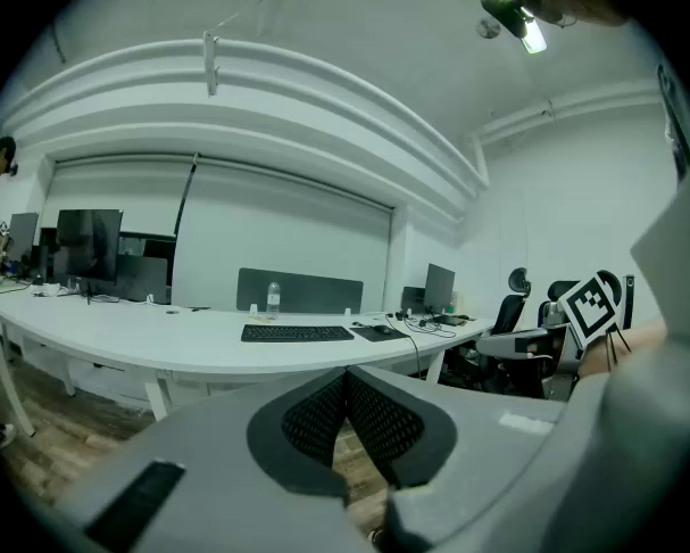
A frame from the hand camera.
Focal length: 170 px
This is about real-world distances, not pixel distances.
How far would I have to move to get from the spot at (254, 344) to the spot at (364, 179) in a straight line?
1.38 m

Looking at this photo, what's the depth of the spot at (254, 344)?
0.53 m

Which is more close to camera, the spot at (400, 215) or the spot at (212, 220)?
The spot at (212, 220)

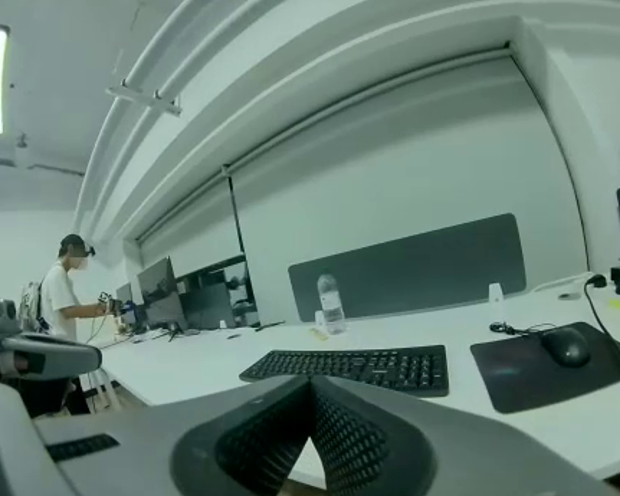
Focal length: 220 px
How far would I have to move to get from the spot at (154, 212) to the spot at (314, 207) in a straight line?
1.63 m

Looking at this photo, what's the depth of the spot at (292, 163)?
1.20 m

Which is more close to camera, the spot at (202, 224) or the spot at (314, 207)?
The spot at (314, 207)

